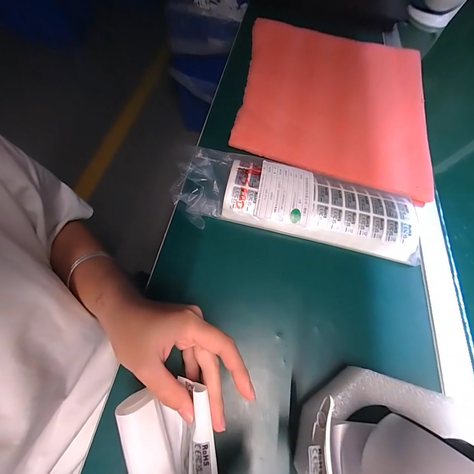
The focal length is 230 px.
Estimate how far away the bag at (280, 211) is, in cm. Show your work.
Edge pixels: (174, 183), (418, 225)
Actual size ≈ 33.7 cm
Size in the image = √((418 - 174)² + (225 - 183)²) = 248 px
Distance from the camera = focal length · actual size / size in the image = 230 · 33.7 / 248 = 31.3 cm
